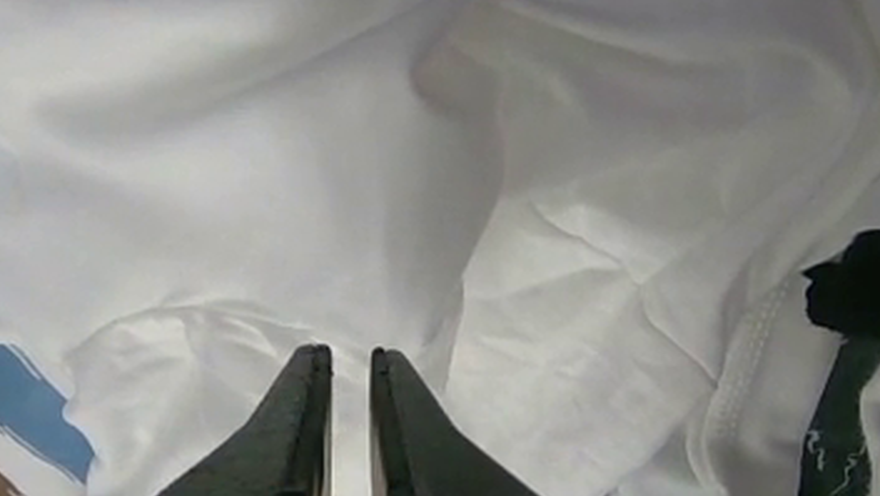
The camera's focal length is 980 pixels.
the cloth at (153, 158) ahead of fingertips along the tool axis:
6 centimetres.
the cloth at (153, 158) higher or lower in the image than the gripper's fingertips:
Higher.
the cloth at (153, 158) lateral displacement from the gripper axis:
4 centimetres left.
